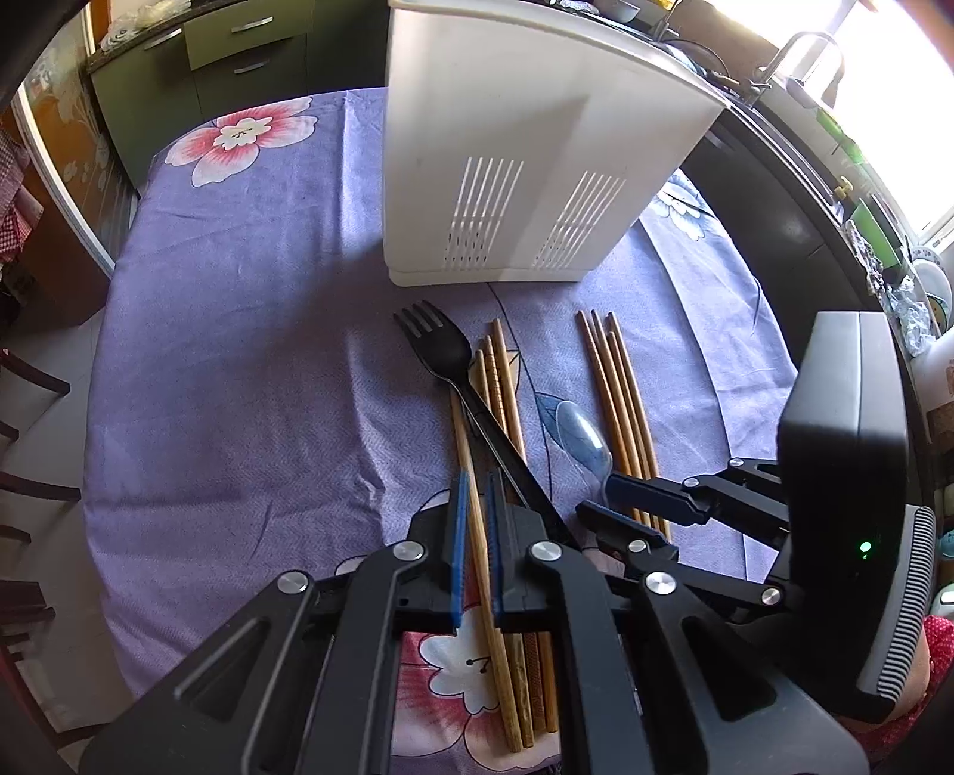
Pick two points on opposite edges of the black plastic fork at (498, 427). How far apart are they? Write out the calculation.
True size ≈ 13.9 cm
Endpoints: (412, 304), (558, 513)
Size in pixels = √((558 - 412)² + (513 - 304)²) = 255 px
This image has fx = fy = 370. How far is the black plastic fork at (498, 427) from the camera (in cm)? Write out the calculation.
Depth = focal length × true size / size in pixels = 370 × 13.9 / 255 = 20.2 cm
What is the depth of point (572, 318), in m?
0.224
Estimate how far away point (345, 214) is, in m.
0.216
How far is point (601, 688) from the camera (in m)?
0.041
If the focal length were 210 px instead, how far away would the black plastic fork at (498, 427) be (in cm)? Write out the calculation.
Depth = focal length × true size / size in pixels = 210 × 13.9 / 255 = 11.4 cm
